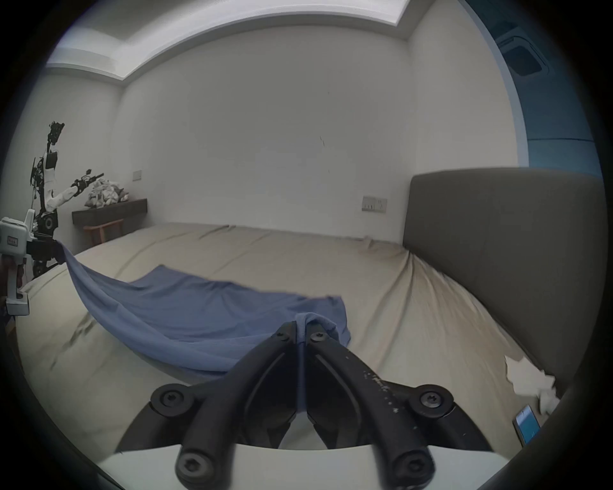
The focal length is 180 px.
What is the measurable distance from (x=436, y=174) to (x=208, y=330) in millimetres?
1132

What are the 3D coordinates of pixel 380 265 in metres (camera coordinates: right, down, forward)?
(0.335, 0.090, 0.774)

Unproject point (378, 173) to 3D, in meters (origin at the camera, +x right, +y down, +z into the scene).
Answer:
(0.482, -0.489, 1.101)

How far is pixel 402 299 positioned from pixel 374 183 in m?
0.871

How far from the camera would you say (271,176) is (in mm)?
1161

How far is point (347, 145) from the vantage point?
41.96 inches

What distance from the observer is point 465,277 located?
0.532 m

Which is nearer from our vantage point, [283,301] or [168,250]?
[283,301]

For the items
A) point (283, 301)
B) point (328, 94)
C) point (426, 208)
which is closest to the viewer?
point (283, 301)

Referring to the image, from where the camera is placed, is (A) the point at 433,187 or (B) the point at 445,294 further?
(A) the point at 433,187

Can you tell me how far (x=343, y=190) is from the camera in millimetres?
1158

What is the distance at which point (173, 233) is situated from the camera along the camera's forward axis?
99.7 centimetres

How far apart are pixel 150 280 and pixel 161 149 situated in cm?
140.8

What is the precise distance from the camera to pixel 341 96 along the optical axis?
962mm

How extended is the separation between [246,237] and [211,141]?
0.824 metres

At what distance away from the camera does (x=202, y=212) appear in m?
1.267

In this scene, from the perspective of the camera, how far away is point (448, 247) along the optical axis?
660 mm

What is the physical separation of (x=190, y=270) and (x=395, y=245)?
1.179m

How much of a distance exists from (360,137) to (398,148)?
27.7 centimetres

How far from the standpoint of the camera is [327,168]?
3.681 feet

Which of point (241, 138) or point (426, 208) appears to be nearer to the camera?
point (426, 208)

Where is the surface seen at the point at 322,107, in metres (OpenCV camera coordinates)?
(0.111, -0.940, 0.996)

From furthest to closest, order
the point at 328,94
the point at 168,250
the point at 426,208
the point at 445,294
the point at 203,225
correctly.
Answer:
the point at 203,225 > the point at 328,94 > the point at 426,208 > the point at 168,250 > the point at 445,294
